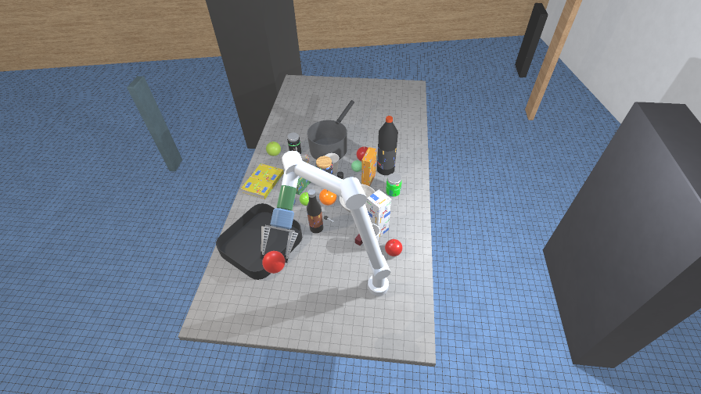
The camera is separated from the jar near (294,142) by 1.92 meters.
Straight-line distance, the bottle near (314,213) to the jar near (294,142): 0.51 meters.
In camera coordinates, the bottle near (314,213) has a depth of 1.56 meters.
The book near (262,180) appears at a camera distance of 1.85 meters.
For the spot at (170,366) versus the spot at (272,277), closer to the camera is the spot at (272,277).
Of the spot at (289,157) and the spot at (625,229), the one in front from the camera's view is the spot at (289,157).
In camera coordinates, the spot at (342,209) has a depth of 1.75 meters.
